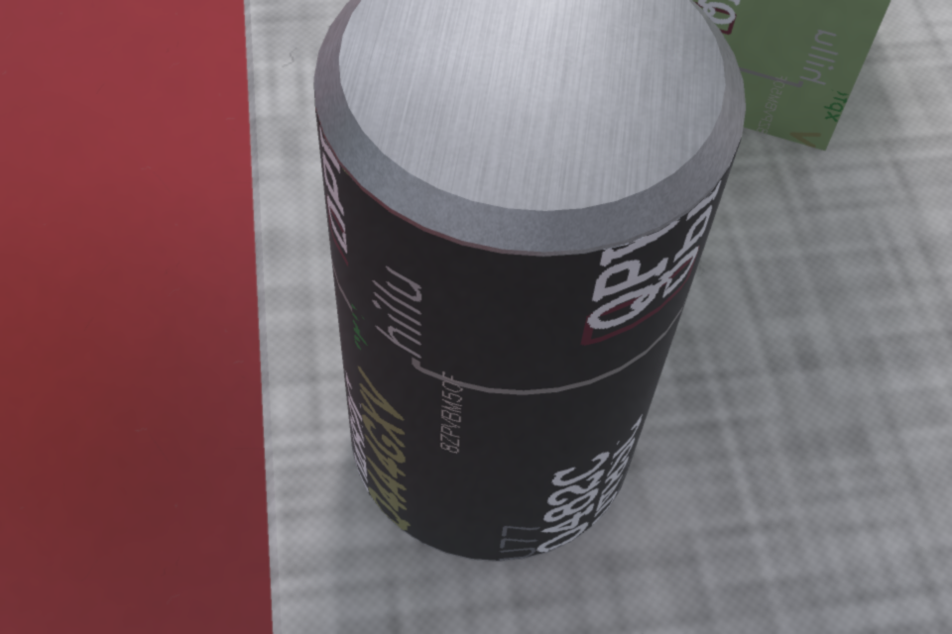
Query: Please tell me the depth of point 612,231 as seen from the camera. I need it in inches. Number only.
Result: 6.3
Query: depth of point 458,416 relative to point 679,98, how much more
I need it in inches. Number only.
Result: 1.2
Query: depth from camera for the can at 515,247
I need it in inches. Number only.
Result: 6.2
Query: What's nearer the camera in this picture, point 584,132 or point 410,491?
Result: point 584,132
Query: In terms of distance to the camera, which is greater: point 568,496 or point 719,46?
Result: point 568,496
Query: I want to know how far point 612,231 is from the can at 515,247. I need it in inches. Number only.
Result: 0.5
